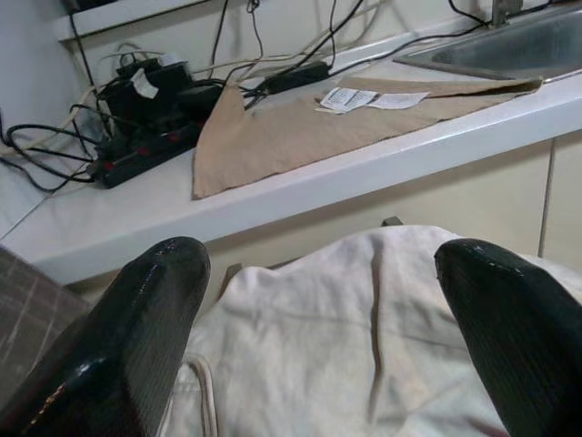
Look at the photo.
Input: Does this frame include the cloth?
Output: Yes
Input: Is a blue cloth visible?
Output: No
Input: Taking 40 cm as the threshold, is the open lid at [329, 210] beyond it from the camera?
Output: I can't spot any open lid.
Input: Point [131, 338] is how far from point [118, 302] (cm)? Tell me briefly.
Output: Approximately 0.8 cm.
